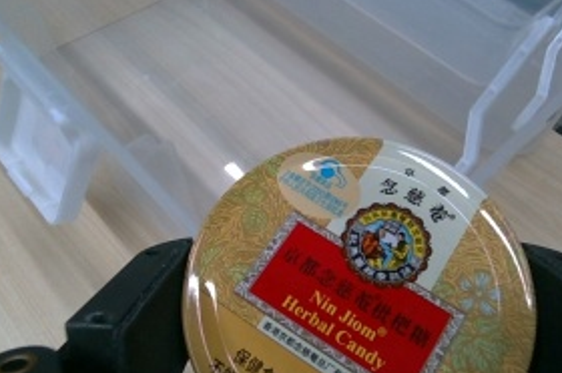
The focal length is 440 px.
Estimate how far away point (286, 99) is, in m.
0.321
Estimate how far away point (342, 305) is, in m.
0.079
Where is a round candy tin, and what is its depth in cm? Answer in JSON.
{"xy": [358, 301], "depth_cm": 7.9}
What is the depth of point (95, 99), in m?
0.311
